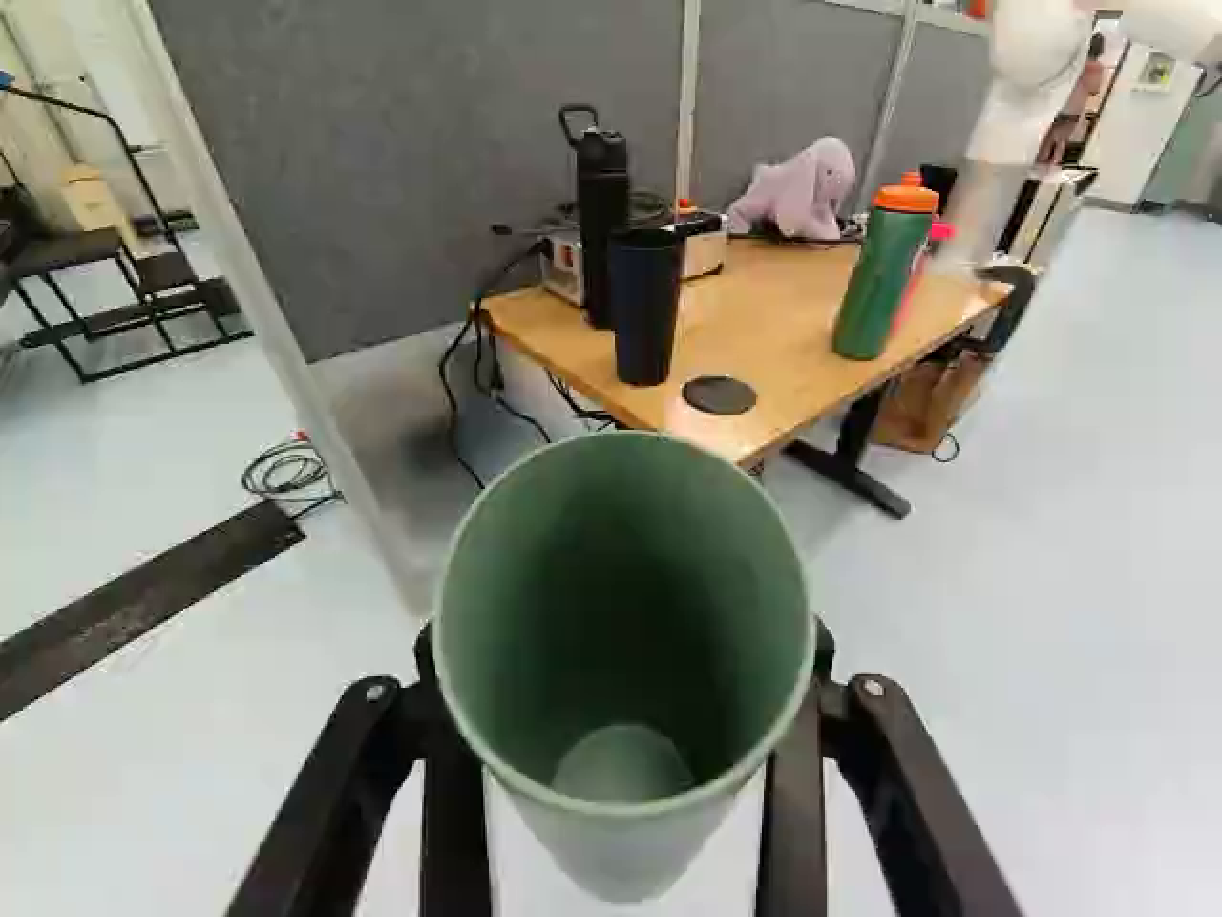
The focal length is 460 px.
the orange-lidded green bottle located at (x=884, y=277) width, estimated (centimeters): 6.4
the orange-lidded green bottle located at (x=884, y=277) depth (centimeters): 55.8
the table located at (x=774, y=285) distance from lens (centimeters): 86.3
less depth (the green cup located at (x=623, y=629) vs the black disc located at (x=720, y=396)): green cup
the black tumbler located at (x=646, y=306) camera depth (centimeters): 50.6
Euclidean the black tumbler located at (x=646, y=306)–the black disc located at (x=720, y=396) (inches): 5.5
